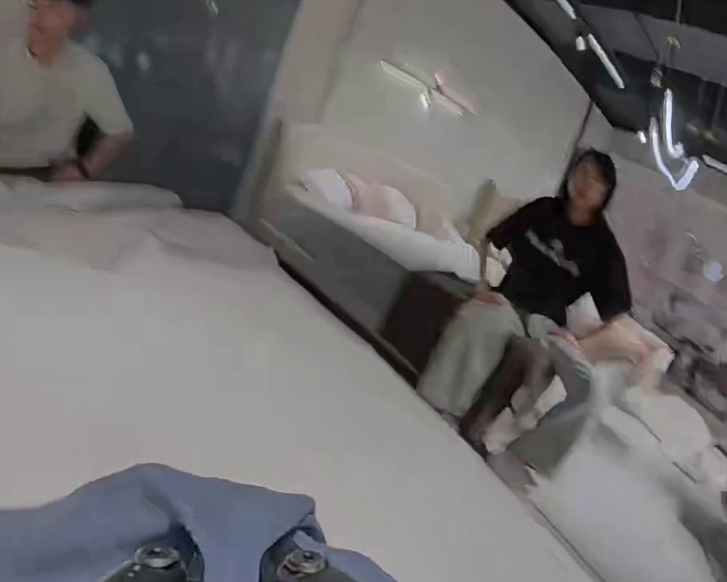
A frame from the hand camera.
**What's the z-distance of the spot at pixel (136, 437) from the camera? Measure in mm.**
approx. 407 millimetres

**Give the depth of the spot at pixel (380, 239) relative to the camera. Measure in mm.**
approx. 2313 millimetres

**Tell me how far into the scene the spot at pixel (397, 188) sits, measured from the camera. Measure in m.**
approx. 3.450 metres

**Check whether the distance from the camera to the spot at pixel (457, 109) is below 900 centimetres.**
yep

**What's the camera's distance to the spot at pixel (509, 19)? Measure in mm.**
approx. 3817 millimetres

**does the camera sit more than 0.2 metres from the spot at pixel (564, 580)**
yep

